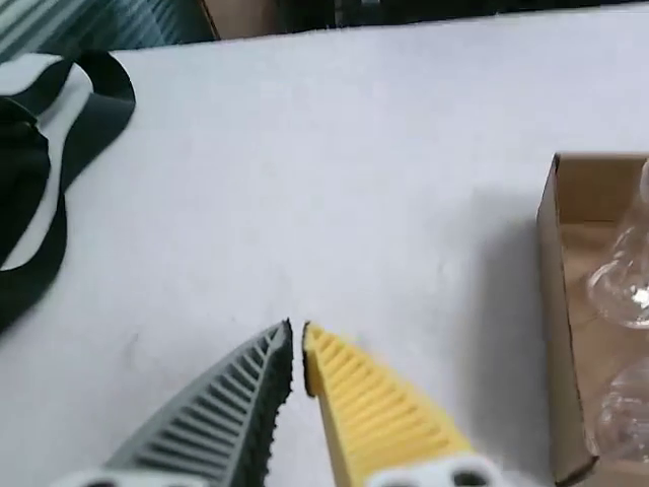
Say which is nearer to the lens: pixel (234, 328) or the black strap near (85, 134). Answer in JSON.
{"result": "pixel (234, 328)"}
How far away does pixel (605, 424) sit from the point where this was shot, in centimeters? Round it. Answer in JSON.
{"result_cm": 20}
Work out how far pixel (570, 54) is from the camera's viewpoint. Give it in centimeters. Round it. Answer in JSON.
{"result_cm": 35}
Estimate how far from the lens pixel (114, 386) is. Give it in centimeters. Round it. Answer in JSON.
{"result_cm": 26}
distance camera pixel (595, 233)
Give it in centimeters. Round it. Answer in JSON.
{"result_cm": 25}
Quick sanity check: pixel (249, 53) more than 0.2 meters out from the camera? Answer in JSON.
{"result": true}
